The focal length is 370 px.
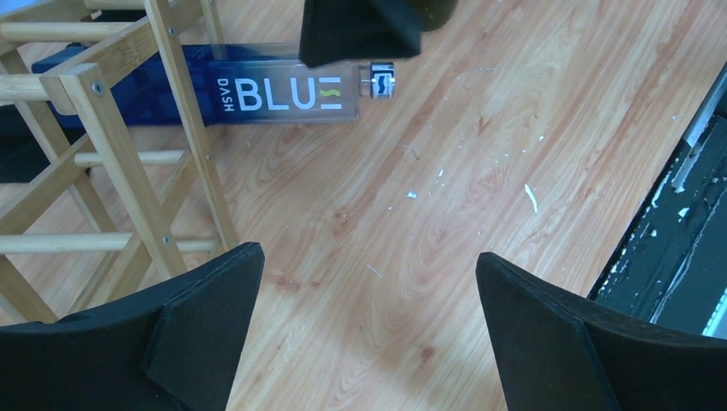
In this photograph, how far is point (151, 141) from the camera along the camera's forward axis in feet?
1.350

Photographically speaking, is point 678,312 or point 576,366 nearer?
point 576,366

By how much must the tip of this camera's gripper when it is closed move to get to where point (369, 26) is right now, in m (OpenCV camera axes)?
(0.001, -0.110, 0.036)

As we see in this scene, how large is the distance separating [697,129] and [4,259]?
678 millimetres

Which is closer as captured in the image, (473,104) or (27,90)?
(27,90)

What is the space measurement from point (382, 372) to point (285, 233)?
18.2cm

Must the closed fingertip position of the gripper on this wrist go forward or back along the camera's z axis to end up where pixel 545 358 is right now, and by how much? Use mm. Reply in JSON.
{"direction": "back", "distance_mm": 59}

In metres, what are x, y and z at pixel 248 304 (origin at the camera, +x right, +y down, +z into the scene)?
(-0.045, 0.035, 0.137)

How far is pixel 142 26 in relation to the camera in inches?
9.55

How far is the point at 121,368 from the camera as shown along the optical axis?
6.8 cm

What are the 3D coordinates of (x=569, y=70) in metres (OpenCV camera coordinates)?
(0.238, -0.166, 0.437)

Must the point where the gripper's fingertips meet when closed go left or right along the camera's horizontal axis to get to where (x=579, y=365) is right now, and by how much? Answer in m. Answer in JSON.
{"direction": "right", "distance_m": 0.044}

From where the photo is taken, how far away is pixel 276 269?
0.402 meters

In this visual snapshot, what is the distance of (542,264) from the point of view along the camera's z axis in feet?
1.346

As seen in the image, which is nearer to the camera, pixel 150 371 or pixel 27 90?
pixel 150 371

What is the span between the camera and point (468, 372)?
0.395 m

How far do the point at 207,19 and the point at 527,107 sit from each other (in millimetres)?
353

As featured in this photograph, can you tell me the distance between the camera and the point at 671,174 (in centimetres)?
42.7

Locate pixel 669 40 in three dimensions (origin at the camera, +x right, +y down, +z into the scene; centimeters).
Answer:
(36.6, -20.6, 44.6)

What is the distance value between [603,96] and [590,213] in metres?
0.143

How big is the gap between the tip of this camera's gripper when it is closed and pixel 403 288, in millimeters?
265

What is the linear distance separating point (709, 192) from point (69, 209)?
0.723m

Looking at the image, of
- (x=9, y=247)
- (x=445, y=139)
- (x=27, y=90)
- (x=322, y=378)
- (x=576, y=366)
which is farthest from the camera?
(x=445, y=139)

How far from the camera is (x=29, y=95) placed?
0.181 metres

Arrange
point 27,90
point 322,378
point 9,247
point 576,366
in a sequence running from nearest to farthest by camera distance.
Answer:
point 576,366 < point 27,90 < point 9,247 < point 322,378

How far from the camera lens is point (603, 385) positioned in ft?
0.222

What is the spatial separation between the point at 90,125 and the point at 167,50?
105 millimetres
